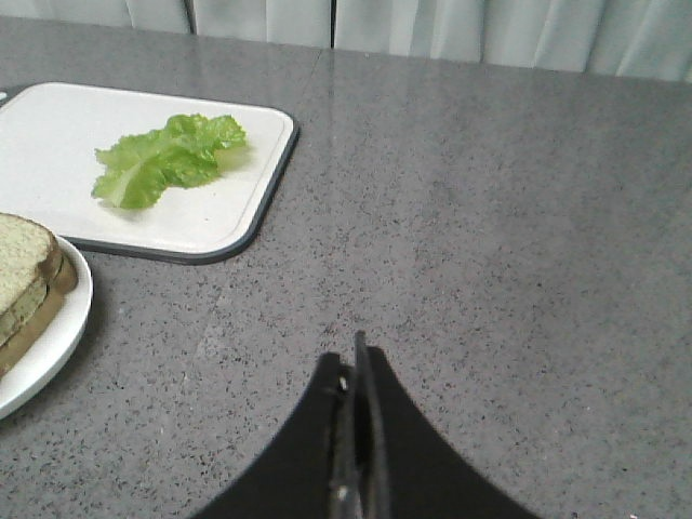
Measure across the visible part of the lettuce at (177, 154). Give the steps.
Physical size ≈ 14.0 cm
Opposite edges: (93, 189), (241, 128)
Size in pixels = √((241 − 93)² + (189 − 128)²) = 160 px
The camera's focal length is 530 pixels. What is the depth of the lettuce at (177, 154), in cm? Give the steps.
Depth = focal length × physical size ÷ size in pixels = 530 × 14.0 ÷ 160 = 46.4 cm
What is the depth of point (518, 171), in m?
0.521
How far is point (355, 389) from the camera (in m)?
0.095
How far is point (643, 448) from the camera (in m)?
0.316
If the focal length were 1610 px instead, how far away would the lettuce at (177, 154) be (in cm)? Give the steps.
Depth = focal length × physical size ÷ size in pixels = 1610 × 14.0 ÷ 160 = 140.9 cm
